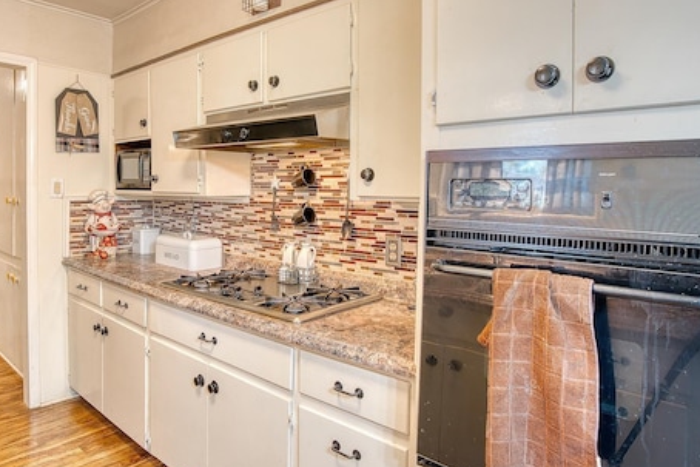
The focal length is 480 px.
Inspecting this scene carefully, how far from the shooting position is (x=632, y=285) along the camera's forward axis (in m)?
1.01

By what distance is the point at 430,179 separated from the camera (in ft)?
4.17

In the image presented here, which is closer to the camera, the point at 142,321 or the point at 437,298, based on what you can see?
the point at 437,298

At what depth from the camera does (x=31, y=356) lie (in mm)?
2823

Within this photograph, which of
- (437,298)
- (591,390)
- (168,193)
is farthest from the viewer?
(168,193)

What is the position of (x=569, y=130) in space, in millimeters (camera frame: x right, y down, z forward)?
(462, -222, 1070)

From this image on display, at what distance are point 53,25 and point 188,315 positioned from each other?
2.14 metres

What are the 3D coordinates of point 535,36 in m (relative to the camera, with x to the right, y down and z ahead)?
(0.41, -0.44, 1.09)

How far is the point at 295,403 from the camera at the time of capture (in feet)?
5.43

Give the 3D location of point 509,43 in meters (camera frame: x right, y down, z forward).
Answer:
(0.36, -0.44, 1.12)

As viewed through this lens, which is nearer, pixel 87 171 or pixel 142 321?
pixel 142 321

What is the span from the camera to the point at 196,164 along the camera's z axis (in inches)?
96.8

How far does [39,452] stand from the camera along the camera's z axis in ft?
7.98

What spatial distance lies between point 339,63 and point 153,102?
1.41 m

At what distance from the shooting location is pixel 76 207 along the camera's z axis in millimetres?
2937

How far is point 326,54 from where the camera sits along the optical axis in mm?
1861

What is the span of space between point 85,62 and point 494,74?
2.82 meters

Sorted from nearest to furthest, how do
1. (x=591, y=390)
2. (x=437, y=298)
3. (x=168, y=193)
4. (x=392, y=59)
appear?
(x=591, y=390) → (x=437, y=298) → (x=392, y=59) → (x=168, y=193)

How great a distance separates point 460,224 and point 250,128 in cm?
104

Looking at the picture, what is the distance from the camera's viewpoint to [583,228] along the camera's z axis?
106 centimetres

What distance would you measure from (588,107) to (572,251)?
30cm

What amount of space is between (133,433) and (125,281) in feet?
2.56

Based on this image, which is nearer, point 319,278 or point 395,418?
point 395,418
